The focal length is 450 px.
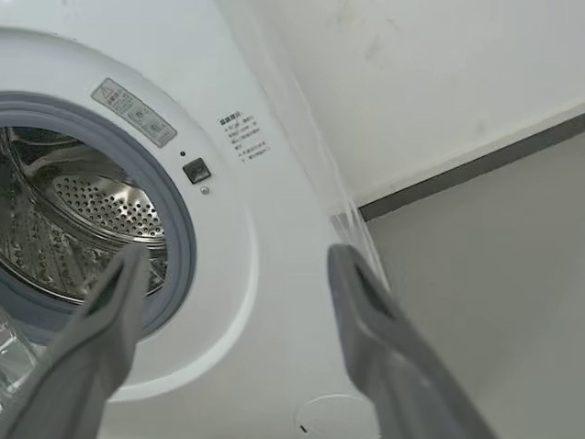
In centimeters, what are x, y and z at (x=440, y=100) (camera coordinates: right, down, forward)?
(30.6, -25.1, 101.4)

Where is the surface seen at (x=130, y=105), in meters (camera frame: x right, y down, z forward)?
(-0.152, -0.108, 0.410)

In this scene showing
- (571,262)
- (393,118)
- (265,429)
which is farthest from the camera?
(393,118)

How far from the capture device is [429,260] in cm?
94.6

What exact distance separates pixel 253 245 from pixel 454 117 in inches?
28.29

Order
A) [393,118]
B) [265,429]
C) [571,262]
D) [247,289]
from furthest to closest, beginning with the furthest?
[393,118], [571,262], [265,429], [247,289]

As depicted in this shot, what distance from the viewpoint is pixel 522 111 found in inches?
40.78

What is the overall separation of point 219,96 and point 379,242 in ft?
2.41

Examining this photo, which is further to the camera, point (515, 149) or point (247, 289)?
point (515, 149)

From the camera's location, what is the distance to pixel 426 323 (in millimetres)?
818

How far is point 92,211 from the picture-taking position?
85.7 centimetres

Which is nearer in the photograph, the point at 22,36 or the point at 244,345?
the point at 22,36

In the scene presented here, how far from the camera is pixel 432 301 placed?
2.793 ft

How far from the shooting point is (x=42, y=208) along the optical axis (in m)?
0.81

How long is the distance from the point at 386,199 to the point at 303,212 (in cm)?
69.8

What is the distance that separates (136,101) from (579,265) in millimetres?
729

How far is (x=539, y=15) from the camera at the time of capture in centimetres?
93.9

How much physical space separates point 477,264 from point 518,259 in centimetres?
6.7

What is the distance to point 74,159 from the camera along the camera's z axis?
31.08 inches

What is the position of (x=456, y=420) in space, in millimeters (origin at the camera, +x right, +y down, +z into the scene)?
(24, 30, 70)

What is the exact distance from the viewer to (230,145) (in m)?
0.41

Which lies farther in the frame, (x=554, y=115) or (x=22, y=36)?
(x=554, y=115)

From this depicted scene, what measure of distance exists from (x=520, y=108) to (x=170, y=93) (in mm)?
875
